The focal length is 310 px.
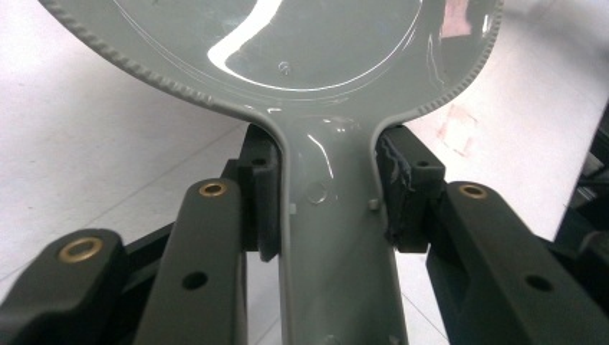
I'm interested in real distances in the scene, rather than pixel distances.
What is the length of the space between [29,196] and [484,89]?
1.059 feet

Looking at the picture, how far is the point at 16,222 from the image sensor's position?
0.137m

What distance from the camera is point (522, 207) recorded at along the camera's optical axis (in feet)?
0.731

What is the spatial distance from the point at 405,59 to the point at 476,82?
183 mm

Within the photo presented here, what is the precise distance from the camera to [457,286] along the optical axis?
0.071 meters

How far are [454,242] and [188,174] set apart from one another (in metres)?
0.137

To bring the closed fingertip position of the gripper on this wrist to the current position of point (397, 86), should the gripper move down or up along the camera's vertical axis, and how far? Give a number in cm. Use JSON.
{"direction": "up", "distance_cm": 2.8}

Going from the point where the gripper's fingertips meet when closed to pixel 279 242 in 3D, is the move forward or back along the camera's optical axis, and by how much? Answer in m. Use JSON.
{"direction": "back", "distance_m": 0.020}

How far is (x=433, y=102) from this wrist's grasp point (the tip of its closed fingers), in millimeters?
44

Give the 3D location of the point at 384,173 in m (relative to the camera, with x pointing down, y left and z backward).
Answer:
(0.000, -0.024, -0.094)

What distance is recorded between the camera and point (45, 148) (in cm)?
15.3

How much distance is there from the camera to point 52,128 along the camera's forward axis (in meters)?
0.158

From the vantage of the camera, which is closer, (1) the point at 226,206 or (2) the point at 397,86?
(1) the point at 226,206

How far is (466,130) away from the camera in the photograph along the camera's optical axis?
242 mm

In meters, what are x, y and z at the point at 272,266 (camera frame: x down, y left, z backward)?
(0.048, 0.017, -0.158)

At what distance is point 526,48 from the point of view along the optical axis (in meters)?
0.325

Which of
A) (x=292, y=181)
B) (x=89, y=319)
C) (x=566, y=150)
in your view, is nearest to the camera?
(x=89, y=319)

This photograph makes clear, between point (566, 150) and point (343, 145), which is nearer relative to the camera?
point (343, 145)

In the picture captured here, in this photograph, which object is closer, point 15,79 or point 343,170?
point 343,170

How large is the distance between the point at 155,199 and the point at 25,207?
0.178 feet

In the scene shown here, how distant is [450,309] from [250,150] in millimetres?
65

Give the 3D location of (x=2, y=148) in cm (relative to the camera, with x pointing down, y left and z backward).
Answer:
(-1.1, 14.4, -14.8)

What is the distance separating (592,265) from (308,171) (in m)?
0.068

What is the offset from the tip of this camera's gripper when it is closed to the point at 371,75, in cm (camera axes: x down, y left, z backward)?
(-3.4, -2.2, -1.8)

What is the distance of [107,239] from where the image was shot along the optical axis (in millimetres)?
61

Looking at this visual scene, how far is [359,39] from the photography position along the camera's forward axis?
0.421ft

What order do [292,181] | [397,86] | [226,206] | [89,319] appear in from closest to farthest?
1. [89,319]
2. [226,206]
3. [292,181]
4. [397,86]
